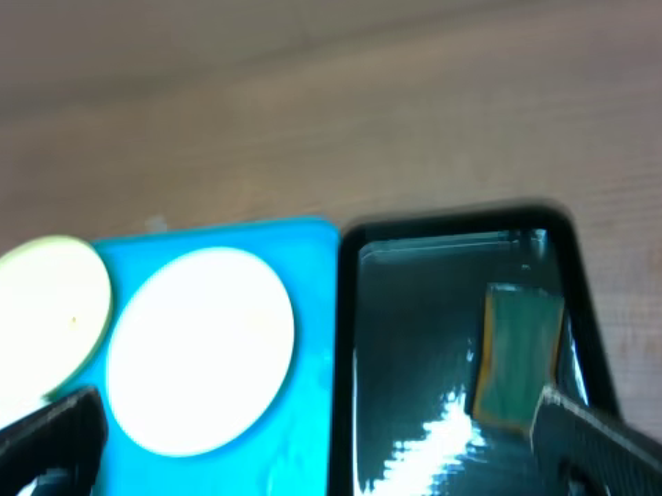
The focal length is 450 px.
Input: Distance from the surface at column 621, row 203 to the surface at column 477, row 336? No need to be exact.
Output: Around 17 cm
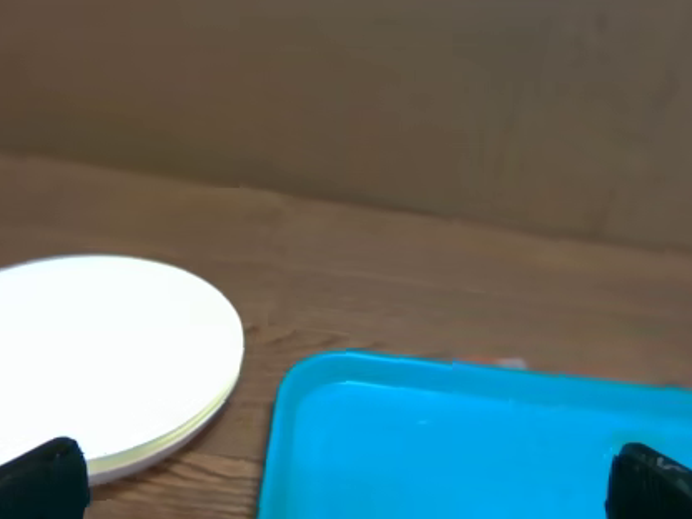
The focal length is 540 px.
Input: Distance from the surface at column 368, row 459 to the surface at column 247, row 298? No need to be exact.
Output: Around 17 cm
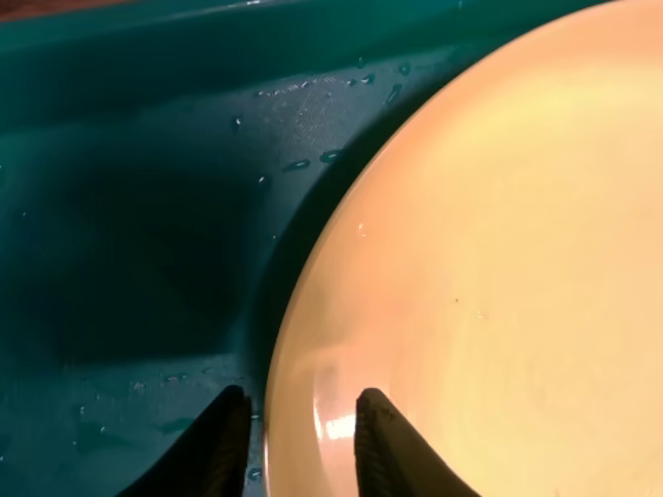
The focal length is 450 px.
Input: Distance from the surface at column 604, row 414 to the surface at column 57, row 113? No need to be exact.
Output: Around 16 cm
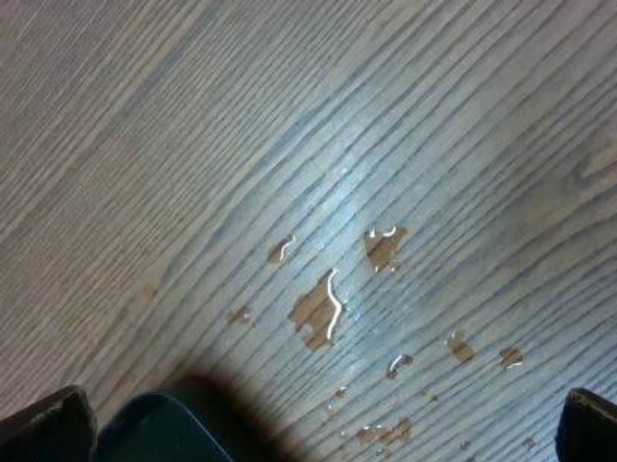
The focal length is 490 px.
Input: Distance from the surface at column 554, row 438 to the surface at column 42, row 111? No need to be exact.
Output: Around 36 cm
